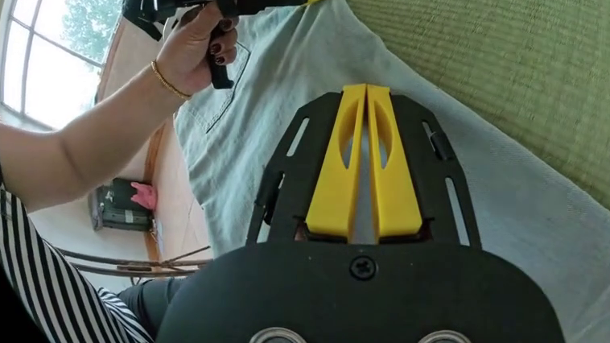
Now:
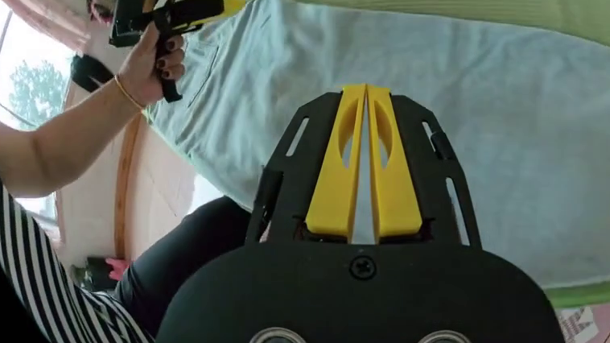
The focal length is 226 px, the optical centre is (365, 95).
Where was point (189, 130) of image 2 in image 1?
[205, 167]
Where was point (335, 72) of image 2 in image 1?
hidden
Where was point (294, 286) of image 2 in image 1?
on the gripper
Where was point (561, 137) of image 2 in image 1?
out of view
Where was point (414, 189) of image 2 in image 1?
on the gripper
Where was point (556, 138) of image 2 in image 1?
out of view
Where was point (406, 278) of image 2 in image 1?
on the gripper
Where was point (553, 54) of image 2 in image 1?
out of view
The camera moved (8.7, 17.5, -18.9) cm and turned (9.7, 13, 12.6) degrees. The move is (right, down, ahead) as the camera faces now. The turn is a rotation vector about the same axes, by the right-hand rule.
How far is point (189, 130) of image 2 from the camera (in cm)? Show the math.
In image 1: (205, 167)
Lens distortion: too large to triangulate
Depth by eye ≈ 43.6 cm
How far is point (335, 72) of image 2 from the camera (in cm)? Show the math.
In image 1: hidden, so can't triangulate
Depth by eye ≈ 32.7 cm
